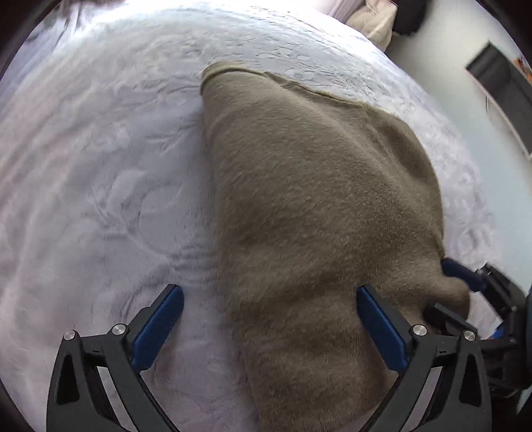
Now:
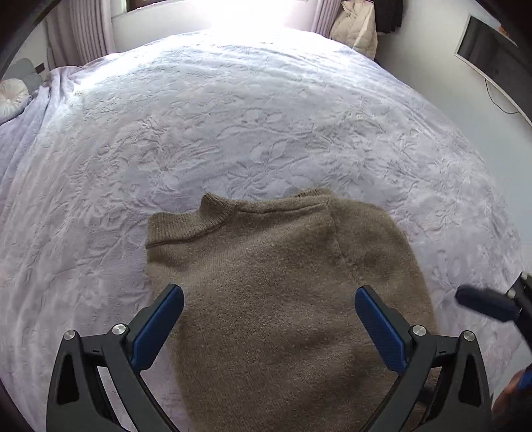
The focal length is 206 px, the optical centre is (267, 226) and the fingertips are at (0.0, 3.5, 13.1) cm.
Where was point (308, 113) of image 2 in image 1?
[330, 63]
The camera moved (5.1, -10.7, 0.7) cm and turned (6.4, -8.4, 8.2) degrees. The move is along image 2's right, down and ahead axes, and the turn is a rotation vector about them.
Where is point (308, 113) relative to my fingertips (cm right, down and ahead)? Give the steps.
Match in image 1: (330, 63)
Lens distortion: too large to triangulate
Depth ≈ 28.1 cm
Right of the camera ≈ 6.3 cm
Down from the camera ≈ -17.6 cm
From the fingertips = (right, down, depth) − fingertips = (6.3, -17.6, 28.1) − (0.0, 3.5, 13.1) = (6.3, -21.1, 15.0) cm
Between the fingers? no
